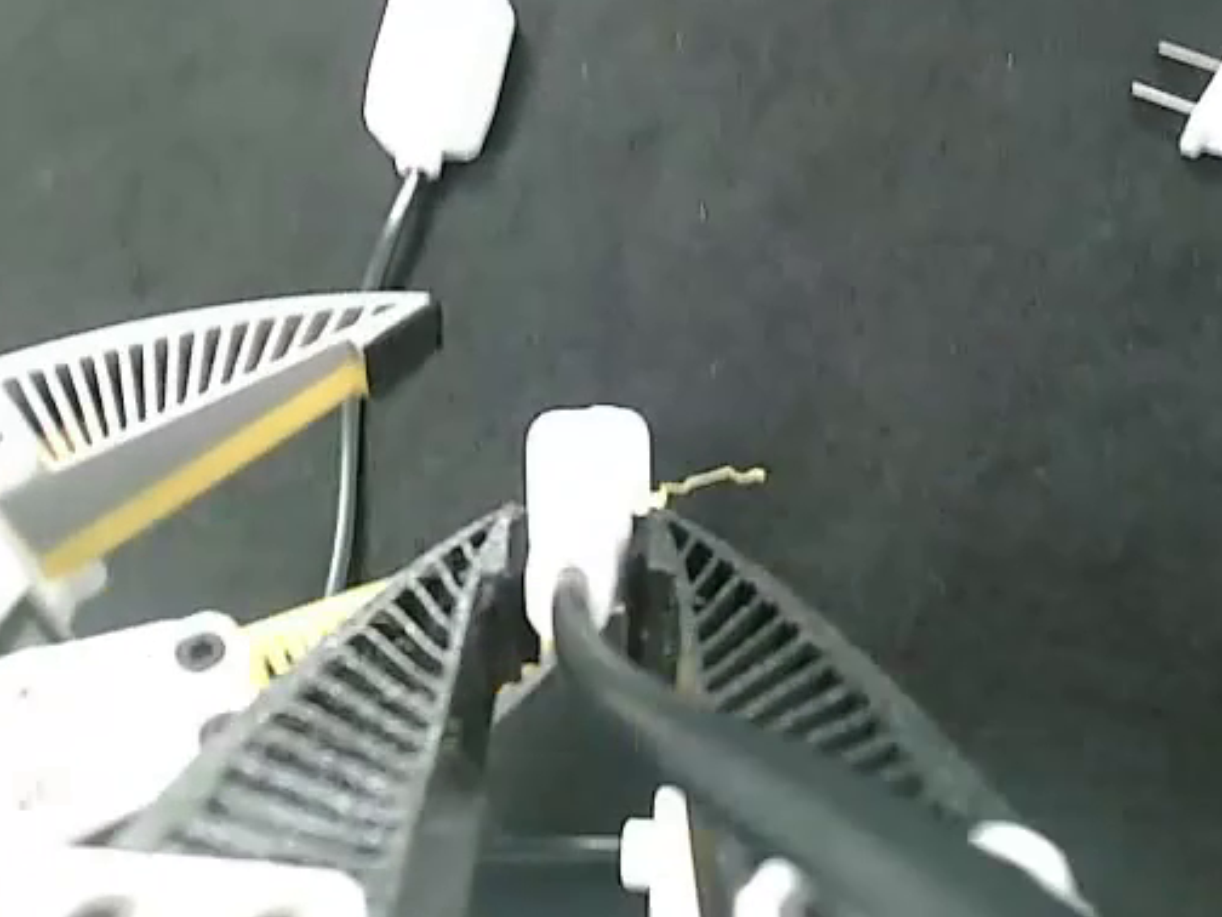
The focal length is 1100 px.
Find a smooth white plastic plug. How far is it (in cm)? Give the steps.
Location: (449, 23)
Edges: (375, 53), (500, 82)
Span in the image = √((500 − 375)² + (82 − 53)²) = 128 px
Actual span ≈ 3.4 cm
Distance = focal length × actual span ÷ span in the image = 1100 × 3.4 ÷ 128 = 29.2 cm
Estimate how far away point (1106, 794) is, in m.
0.205
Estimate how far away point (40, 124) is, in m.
0.329
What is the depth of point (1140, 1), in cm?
25.0
